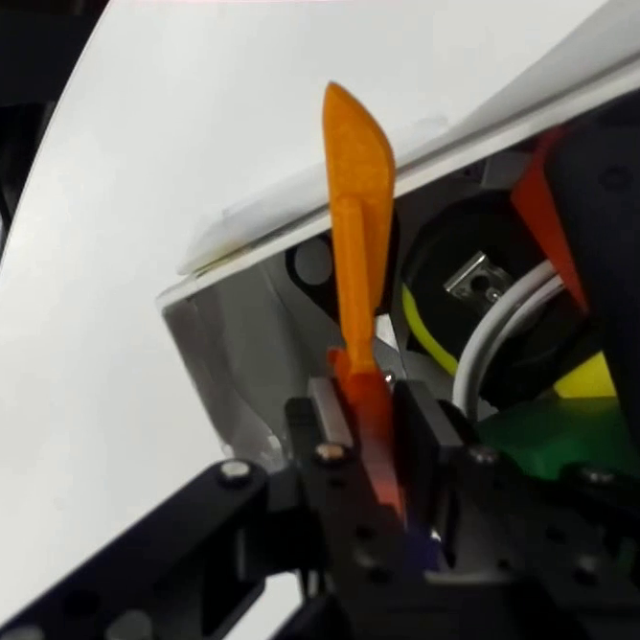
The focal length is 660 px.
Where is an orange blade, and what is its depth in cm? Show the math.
Position in the image: (357, 151)
Endpoints: (332, 228), (390, 223)
Size in pixels = √((390 - 332)² + (228 - 223)²) = 58 px
True size ≈ 1.4 cm
Distance = focal length · true size / size in pixels = 660 · 1.4 / 58 = 15.9 cm
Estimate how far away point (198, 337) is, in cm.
22.6
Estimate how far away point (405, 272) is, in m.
0.253
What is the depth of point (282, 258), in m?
0.290
